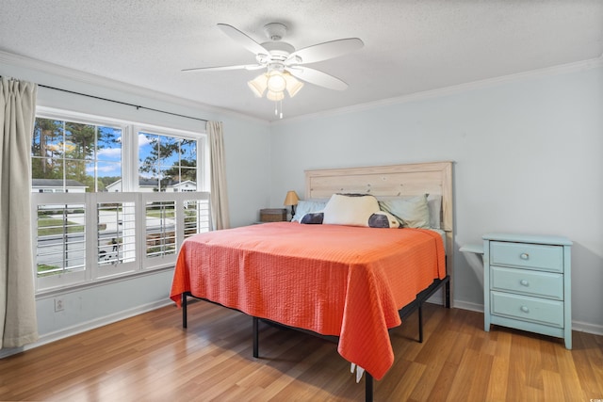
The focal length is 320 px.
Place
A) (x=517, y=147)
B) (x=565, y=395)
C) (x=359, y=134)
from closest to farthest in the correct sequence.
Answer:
(x=565, y=395)
(x=517, y=147)
(x=359, y=134)

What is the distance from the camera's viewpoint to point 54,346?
8.41 ft

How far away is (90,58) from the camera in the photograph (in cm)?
256

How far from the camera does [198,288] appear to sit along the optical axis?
8.88ft

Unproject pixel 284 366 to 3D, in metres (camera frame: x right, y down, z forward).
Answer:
(-0.12, 1.15, 2.22)

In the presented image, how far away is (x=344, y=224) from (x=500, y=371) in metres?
1.77

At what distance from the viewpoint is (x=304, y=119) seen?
4.54 metres

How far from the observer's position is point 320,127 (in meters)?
4.39

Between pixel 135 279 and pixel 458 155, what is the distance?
3.57 m

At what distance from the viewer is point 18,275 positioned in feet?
7.88

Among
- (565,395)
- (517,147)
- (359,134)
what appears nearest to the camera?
(565,395)

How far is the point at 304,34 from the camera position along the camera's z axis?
2.18 metres

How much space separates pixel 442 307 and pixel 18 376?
358cm

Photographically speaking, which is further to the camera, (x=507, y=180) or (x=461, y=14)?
(x=507, y=180)

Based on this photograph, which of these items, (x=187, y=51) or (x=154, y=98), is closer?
(x=187, y=51)

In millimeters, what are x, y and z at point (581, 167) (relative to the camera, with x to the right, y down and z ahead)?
(2404, -291, 2754)

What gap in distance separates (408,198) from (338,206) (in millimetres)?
776

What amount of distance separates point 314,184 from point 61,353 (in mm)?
3135

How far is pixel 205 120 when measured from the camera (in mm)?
3994

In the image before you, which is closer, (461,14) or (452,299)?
(461,14)

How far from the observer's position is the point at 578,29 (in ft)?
7.11

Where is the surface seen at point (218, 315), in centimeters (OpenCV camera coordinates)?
(-82, 113, 316)

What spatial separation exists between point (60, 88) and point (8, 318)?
1.88m
